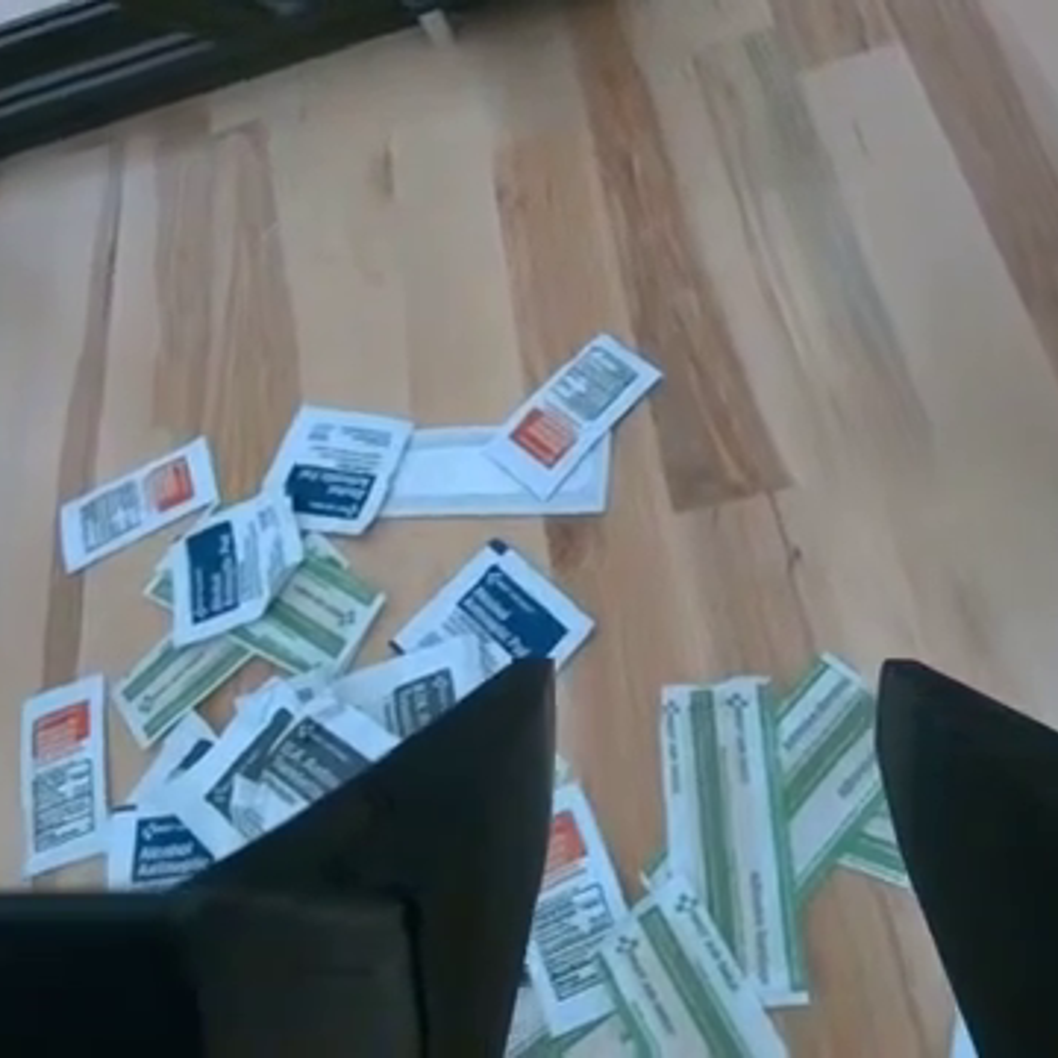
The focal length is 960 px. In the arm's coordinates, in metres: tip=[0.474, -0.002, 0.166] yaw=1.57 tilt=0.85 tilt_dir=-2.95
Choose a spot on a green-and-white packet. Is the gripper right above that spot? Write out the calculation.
Green-and-white packet: pixel (727, 824)
Spot straight below the gripper: (799, 884)
Error right in the picture: about -0.018 m
Error up in the picture: about 0.017 m
Picture right, in the arm's axes = (cos(yaw), sin(yaw)) = (cos(1.57), sin(1.57)) = (0.001, 1.000)
Picture up, in the arm's axes = (-sin(yaw), cos(yaw)) = (-1.000, 0.001)
Move = error right * picture right + error up * picture up = -0.018 * (0.001, 1.000) + 0.017 * (-1.000, 0.001) = (-0.017, -0.018) m
Goal = tip + move = (0.474, -0.002) + (-0.017, -0.018) = (0.457, -0.020) m
Distance to move = sqrt((-0.017)^2 + (-0.018)^2) = 0.025 m
Lined up (within 0.02 m)? 0.025 >= 0.02, so no
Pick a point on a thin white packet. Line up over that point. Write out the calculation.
Thin white packet: pixel (603, 380)
Spot straight below the gripper: (799, 884)
Error right in the picture: about -0.055 m
Error up in the picture: about 0.171 m
Picture right, in the arm's axes = (cos(yaw), sin(yaw)) = (cos(1.57), sin(1.57)) = (0.001, 1.000)
Picture up, in the arm's axes = (-sin(yaw), cos(yaw)) = (-1.000, 0.001)
Move = error right * picture right + error up * picture up = -0.055 * (0.001, 1.000) + 0.171 * (-1.000, 0.001) = (-0.171, -0.055) m
Goal = tip + move = (0.474, -0.002) + (-0.171, -0.055) = (0.303, -0.057) m
Distance to move = sqrt((-0.171)^2 + (-0.055)^2) = 0.180 m
Lined up already (within 0.02 m)? 0.180 >= 0.02, so no
